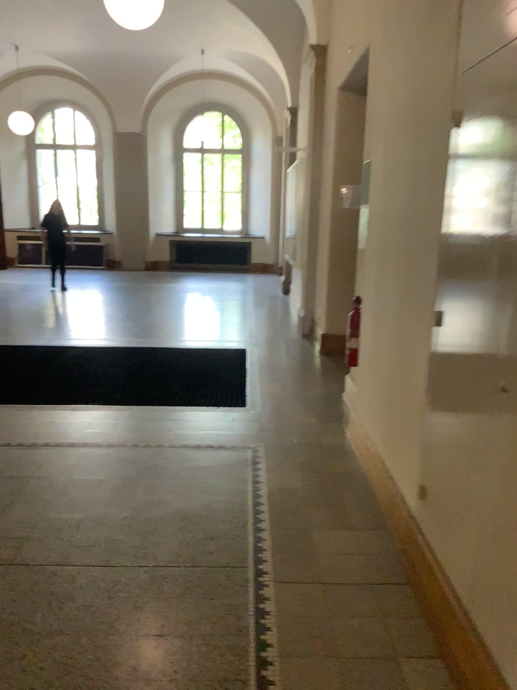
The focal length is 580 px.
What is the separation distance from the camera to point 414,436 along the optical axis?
7.67ft

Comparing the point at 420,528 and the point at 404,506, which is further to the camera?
the point at 404,506

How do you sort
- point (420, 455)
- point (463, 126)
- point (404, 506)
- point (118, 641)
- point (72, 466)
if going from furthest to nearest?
point (72, 466), point (404, 506), point (420, 455), point (118, 641), point (463, 126)

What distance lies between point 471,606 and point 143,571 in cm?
130

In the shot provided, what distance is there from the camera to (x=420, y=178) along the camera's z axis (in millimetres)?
2342

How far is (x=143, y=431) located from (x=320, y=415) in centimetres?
131

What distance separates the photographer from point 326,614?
2.14 m

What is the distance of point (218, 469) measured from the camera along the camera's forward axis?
11.0ft

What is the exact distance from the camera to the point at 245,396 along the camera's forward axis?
4652mm

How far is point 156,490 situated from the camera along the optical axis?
3.05m

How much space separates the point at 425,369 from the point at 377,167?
122 cm

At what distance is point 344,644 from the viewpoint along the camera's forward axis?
200 centimetres

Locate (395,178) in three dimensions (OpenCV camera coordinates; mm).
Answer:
(664, -765, 2764)

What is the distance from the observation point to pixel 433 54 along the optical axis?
7.49 ft

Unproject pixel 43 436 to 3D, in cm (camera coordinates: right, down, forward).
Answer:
(-138, 64, 371)

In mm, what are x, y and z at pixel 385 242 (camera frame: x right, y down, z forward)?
(637, -473, 2873)

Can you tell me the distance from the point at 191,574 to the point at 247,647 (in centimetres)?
44

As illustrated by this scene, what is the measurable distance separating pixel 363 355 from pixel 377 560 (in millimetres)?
1135

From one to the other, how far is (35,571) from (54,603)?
0.78 ft

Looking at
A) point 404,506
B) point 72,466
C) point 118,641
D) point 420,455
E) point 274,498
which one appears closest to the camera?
point 118,641

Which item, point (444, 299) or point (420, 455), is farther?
point (420, 455)

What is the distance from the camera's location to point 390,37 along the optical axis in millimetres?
2955

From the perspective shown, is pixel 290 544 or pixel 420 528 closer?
pixel 420 528
